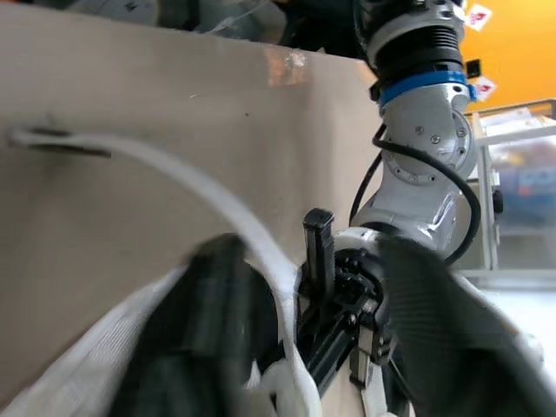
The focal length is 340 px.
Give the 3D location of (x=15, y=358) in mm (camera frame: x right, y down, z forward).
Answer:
(-73, 41, 91)

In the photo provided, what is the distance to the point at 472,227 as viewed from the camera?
203mm

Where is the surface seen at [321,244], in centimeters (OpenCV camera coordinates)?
(1.8, 1.6, 15.3)

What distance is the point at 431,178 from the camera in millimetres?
210

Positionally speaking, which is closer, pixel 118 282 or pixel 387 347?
pixel 118 282

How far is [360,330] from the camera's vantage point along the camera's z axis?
168 millimetres

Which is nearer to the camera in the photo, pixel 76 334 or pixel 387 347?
pixel 76 334

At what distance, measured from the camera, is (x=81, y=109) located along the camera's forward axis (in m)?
0.113

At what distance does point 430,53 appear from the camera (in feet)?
0.682

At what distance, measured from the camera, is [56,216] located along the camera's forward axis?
103mm

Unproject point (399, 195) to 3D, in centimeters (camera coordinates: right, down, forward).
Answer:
(7.6, -0.8, 21.8)

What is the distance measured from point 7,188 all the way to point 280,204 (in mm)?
151

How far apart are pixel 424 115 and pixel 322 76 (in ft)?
0.406

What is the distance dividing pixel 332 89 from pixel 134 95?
0.226 metres

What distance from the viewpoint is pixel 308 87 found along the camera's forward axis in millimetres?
273

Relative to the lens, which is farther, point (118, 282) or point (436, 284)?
point (118, 282)

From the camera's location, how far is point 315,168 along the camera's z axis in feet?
0.903

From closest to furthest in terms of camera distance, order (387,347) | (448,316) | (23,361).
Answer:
(448,316)
(23,361)
(387,347)

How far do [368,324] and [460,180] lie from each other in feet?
0.336

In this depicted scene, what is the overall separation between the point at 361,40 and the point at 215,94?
0.448 feet

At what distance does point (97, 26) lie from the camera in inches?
4.76

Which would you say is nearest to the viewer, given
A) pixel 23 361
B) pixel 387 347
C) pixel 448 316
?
pixel 448 316

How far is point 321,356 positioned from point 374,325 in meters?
0.032
